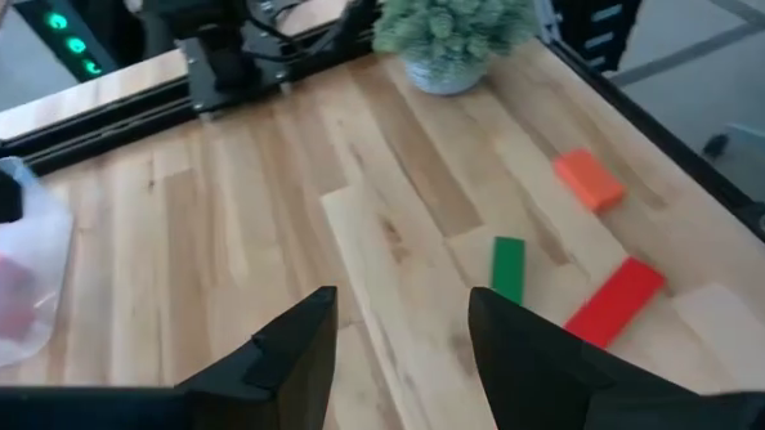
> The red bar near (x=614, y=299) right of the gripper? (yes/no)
yes
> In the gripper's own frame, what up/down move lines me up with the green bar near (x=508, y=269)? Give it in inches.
Go 3.2 inches down.
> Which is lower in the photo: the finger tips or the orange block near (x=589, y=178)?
In the photo, the finger tips appear lower than the orange block near (x=589, y=178).
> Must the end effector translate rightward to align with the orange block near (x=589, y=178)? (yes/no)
yes
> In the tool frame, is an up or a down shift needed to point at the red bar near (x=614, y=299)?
You'd move down.
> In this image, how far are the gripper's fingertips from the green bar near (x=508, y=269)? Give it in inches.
It's 9.5 inches.
